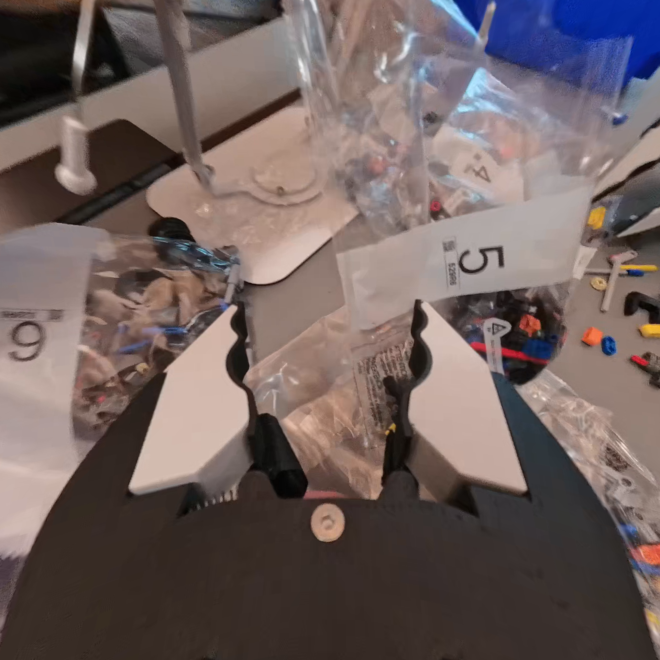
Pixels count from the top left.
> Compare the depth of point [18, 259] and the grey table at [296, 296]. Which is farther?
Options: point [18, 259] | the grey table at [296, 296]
the grey table at [296, 296]
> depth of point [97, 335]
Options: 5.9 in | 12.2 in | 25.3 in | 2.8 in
5.9 in
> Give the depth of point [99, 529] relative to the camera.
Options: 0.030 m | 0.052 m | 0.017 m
0.052 m
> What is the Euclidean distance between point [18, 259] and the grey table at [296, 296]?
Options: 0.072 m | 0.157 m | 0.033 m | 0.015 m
0.157 m
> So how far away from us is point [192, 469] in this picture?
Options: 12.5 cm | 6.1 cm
6.1 cm
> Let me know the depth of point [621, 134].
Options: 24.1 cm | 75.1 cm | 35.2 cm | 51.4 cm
35.2 cm
